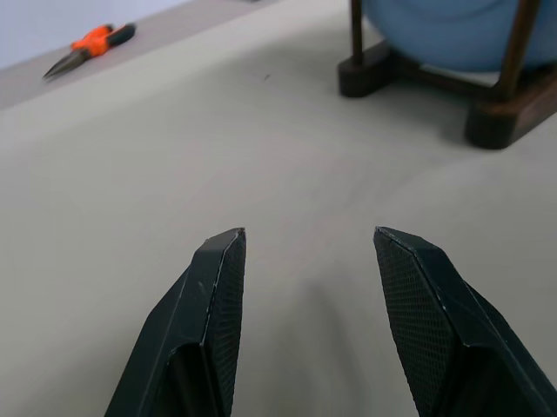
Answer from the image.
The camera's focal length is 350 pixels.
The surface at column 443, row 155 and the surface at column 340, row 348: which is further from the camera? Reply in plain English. Probably the surface at column 443, row 155.
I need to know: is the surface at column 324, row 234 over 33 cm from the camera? no
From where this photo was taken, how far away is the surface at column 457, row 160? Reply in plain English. The depth is 16 cm.
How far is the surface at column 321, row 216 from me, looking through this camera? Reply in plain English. About 15 cm from the camera.
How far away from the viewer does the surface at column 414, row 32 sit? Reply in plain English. Its depth is about 18 cm.
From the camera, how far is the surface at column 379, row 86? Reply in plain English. Estimated at 23 cm.
